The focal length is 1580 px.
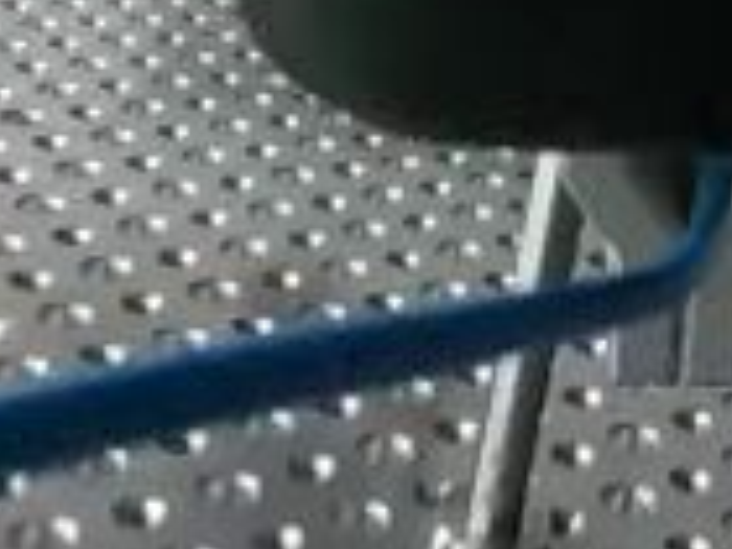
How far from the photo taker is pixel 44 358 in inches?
10.54

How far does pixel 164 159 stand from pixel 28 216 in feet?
0.137

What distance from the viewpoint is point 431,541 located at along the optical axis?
235 millimetres

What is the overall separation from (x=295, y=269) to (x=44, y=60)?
11.5 cm

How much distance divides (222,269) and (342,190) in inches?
1.92

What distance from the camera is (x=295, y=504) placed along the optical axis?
0.785ft

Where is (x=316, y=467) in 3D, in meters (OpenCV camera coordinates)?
(-0.008, 0.030, 0.251)

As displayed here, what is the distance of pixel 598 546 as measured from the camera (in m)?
0.238

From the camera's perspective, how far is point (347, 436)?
0.847 ft

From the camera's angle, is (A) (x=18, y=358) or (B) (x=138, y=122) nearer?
(A) (x=18, y=358)

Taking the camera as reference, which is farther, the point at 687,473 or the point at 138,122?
the point at 138,122

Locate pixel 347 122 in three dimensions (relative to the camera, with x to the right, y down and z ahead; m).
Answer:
(-0.004, -0.036, 0.382)

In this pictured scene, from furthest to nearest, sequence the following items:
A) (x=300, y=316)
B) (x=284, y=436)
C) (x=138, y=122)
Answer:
(x=138, y=122)
(x=300, y=316)
(x=284, y=436)

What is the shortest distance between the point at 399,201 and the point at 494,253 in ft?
0.100

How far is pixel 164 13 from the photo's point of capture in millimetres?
435

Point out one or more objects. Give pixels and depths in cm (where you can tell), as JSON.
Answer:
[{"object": "blue cable", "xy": [86, 426]}, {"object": "post", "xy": [504, 462], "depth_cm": 22.5}]

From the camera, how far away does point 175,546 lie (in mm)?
227

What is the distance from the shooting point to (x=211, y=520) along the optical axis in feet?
0.766
